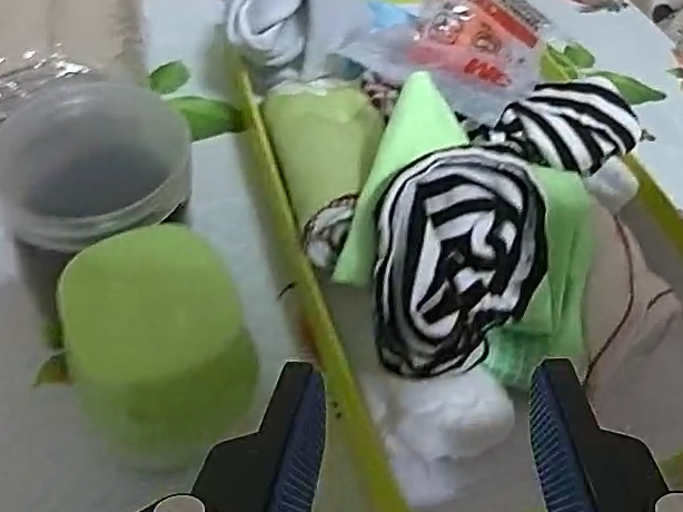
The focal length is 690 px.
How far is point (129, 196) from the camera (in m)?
0.190
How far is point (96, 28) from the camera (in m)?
0.247
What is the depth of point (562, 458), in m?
0.095
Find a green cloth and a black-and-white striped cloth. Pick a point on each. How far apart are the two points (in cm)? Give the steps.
Green cloth: pixel (421, 122), depth ≈ 22.2 cm
Black-and-white striped cloth: pixel (464, 217), depth ≈ 19.8 cm
Difference in the image plane ≈ 3.3 cm
Depth difference = 22.2 − 19.8 = 2.4 cm
Straight-line distance = √(difference in the image plane² + depth difference²) = √(3.3² + 2.4²) = 4.1 cm
